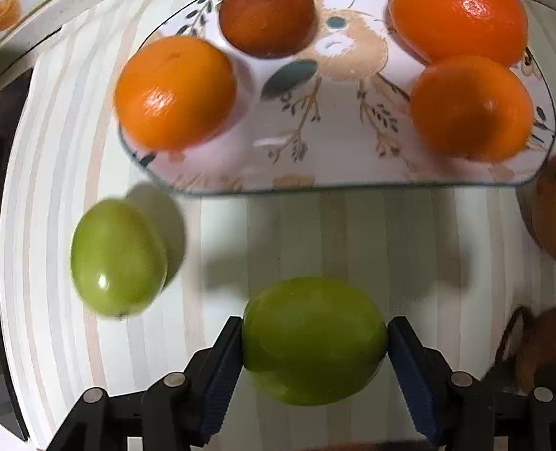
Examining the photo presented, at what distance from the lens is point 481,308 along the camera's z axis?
0.436 ft

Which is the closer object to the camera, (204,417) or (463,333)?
(204,417)

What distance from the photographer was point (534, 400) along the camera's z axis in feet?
0.15

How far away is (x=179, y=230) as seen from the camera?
160mm

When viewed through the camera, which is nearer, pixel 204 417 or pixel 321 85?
pixel 204 417

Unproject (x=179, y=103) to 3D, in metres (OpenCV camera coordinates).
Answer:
(-0.044, -0.053, 0.116)

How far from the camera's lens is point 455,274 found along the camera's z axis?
0.14m

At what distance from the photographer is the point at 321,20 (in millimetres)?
161

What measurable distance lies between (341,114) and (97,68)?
0.21 m

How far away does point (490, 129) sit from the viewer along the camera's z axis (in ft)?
0.31

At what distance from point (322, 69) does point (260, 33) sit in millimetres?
46

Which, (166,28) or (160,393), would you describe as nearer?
(160,393)

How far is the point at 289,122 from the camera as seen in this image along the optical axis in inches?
6.03

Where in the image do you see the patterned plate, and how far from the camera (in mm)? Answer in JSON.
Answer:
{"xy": [338, 144], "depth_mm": 146}

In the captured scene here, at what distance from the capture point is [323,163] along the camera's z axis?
0.454ft

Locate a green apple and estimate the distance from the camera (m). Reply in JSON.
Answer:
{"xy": [313, 341], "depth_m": 0.092}

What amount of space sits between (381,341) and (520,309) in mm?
113

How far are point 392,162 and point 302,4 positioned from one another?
0.322 ft

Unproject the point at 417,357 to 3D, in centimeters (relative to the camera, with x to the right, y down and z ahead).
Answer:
(4.2, 4.0, 7.6)

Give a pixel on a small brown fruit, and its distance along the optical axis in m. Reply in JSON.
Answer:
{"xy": [266, 15], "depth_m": 0.121}
